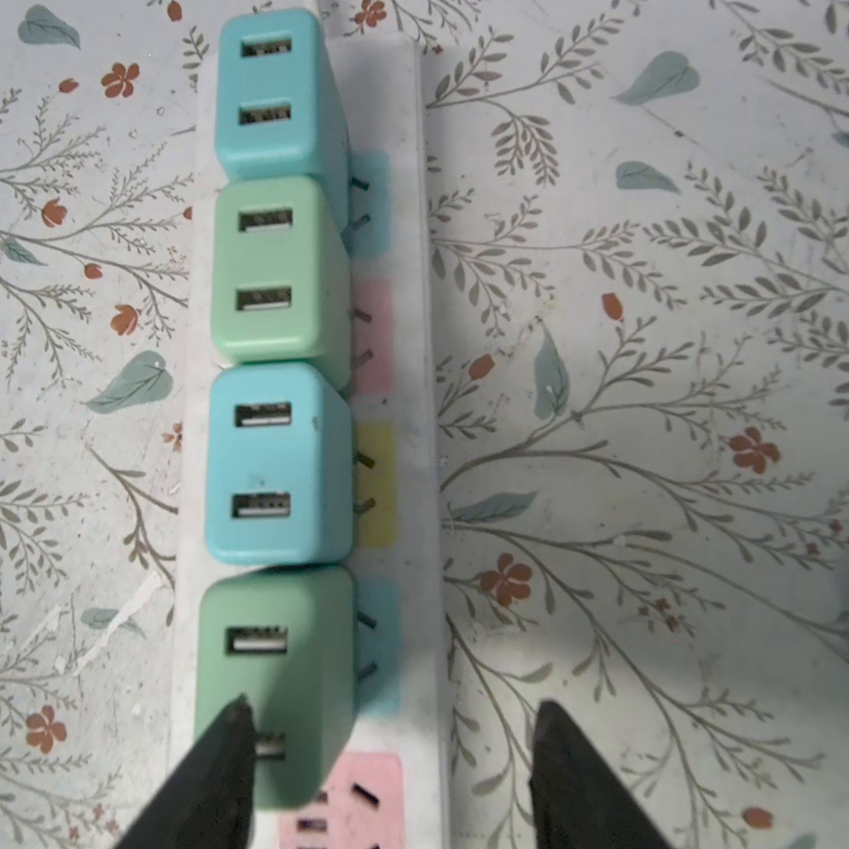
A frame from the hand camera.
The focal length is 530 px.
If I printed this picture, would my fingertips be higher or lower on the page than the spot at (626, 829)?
Higher
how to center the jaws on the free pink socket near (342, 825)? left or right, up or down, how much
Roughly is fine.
Left by 12 millimeters / down by 62 millimeters
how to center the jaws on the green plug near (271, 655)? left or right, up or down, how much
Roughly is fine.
Left by 23 millimeters / up by 4 millimeters
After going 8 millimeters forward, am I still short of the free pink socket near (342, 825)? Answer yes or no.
Yes
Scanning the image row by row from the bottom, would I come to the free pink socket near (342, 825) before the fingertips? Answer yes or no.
Yes
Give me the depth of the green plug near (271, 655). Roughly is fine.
Around 103 millimeters
